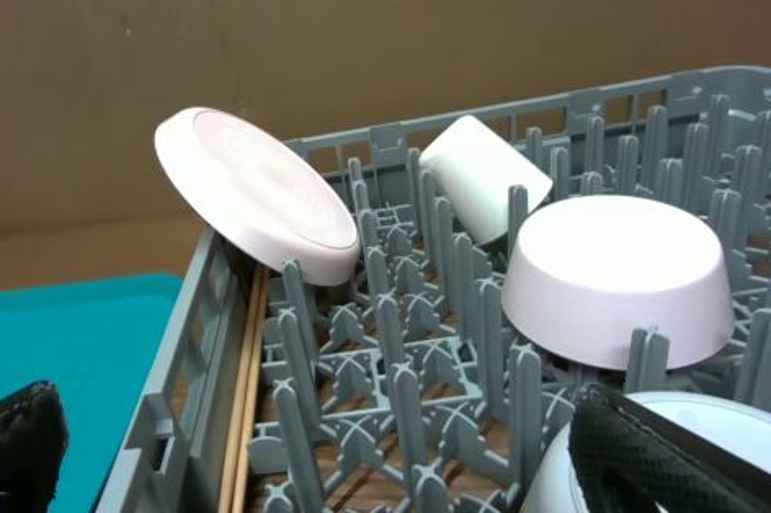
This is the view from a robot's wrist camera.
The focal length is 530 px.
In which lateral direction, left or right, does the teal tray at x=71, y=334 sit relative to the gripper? left
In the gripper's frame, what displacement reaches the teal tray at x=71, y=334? left by 8.4 in, down by 8.3 in, forward by 11.8 in
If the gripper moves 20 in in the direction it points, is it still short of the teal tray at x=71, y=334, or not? no
